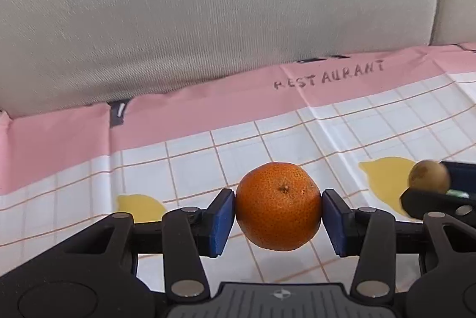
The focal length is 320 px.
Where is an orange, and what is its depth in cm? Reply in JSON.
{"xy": [278, 202], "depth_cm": 13.4}
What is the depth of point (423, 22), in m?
0.506
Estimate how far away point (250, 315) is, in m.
0.054
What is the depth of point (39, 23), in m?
0.297
